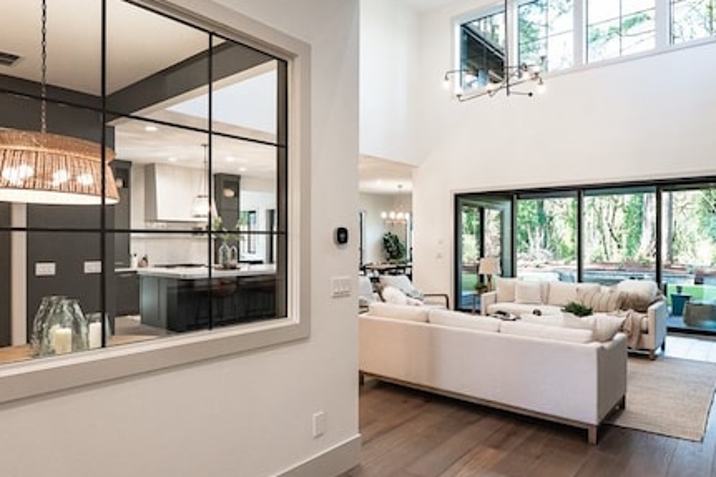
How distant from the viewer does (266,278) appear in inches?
112

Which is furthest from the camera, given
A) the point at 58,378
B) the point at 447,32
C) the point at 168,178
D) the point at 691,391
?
the point at 447,32

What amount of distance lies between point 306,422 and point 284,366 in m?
0.38

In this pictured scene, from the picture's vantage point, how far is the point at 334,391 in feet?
10.1

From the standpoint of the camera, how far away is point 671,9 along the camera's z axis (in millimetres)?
7059

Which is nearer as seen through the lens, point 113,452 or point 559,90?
point 113,452

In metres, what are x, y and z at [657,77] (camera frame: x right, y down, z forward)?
(4.55, -2.45, 7.12)

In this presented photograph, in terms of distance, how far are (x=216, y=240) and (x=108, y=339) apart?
2.19ft

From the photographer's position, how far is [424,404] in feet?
14.4

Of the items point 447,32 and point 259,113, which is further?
point 447,32

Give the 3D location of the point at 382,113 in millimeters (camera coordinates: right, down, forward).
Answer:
(481, -2346, 9172)

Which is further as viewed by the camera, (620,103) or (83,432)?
(620,103)

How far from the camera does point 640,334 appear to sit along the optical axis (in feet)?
19.4

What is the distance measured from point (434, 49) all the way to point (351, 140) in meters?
7.61

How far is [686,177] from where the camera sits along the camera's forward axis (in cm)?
690

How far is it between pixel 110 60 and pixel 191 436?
1668mm

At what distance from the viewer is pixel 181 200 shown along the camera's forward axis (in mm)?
2479

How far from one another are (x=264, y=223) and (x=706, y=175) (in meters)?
6.79

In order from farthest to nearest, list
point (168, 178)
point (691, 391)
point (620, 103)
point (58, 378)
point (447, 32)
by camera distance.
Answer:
point (447, 32) > point (620, 103) > point (691, 391) > point (168, 178) > point (58, 378)

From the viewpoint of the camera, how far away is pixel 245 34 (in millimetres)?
2501

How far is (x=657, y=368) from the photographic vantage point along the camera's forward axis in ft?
17.8

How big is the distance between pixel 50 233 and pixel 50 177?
0.23 meters

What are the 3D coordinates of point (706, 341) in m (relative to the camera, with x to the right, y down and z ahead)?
(4.82, 1.41, 6.71)
